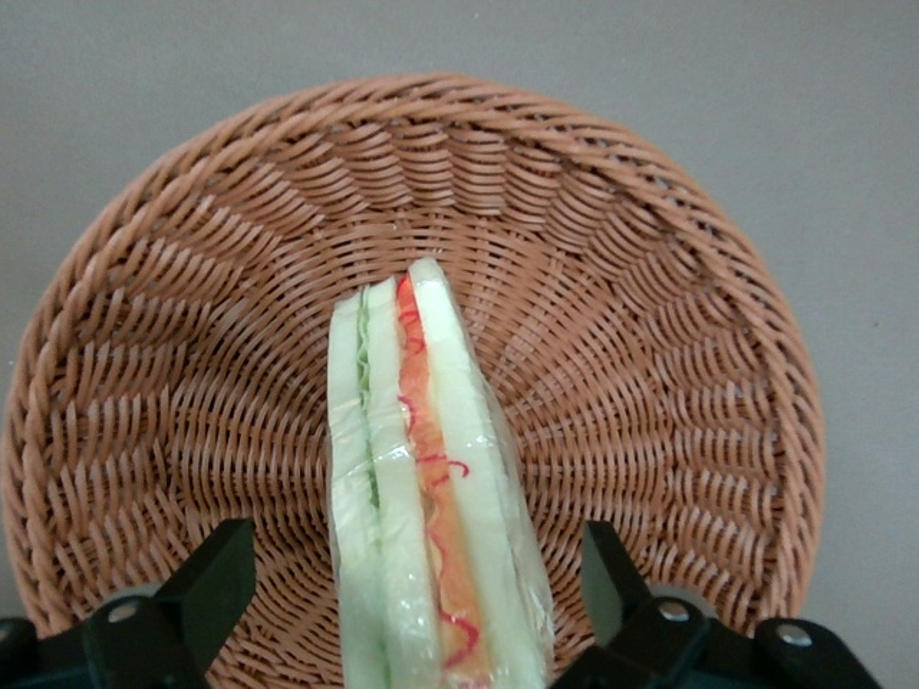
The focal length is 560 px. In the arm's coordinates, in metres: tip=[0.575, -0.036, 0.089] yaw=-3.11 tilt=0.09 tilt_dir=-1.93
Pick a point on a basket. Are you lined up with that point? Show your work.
Basket: at (642, 355)
Going straight down, the gripper lands at: (422, 530)
Error right in the image ≈ 0.092 m
Error up in the image ≈ 0.044 m
Image right, in the arm's axes = (cos(yaw), sin(yaw)) = (cos(-3.11), sin(-3.11)) = (-1.000, -0.032)
Image up, in the arm's axes = (-sin(yaw), cos(yaw)) = (0.032, -1.000)
Move = error right × image right + error up × image up = 0.092 × (-1.000, -0.032) + 0.044 × (0.032, -1.000) = (-0.091, -0.047) m
Target = tip + move = (0.575, -0.036) + (-0.091, -0.047) = (0.484, -0.083) m
Length of the move = √((-0.091)² + (-0.047)²) = 0.102 m
Lined up (within 0.02 m)? 0.102 ≥ 0.02, so no
